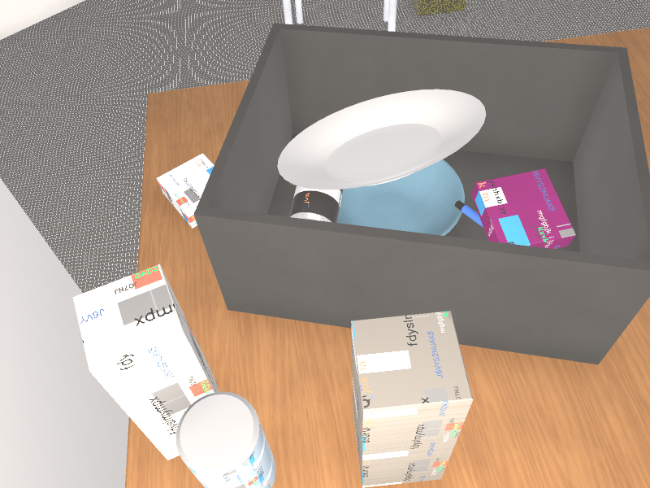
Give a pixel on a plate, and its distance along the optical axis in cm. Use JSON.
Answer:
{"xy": [381, 139], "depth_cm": 63.9}

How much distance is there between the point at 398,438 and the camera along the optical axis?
440 mm

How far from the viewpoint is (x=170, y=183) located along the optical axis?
0.747m

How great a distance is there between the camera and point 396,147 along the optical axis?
610 millimetres

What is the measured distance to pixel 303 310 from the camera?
0.631 metres

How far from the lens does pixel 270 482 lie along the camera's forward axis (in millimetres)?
531

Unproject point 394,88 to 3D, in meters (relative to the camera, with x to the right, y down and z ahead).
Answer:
(0.087, -0.194, 0.732)

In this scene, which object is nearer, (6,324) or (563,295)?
(563,295)

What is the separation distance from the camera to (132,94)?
2341 mm

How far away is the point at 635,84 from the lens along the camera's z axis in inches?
33.89

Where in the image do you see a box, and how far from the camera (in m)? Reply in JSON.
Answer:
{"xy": [522, 211], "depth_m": 0.609}

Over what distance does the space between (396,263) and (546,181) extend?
0.214 m

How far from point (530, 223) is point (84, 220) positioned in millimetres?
1693

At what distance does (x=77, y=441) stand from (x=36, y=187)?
119.2cm

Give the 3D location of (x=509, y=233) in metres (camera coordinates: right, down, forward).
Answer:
(0.189, -0.010, 0.598)

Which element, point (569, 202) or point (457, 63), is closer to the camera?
point (457, 63)

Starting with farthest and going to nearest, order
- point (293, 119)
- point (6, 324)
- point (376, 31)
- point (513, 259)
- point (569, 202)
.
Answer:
point (6, 324) > point (293, 119) > point (569, 202) > point (376, 31) > point (513, 259)

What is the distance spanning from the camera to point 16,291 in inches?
39.70
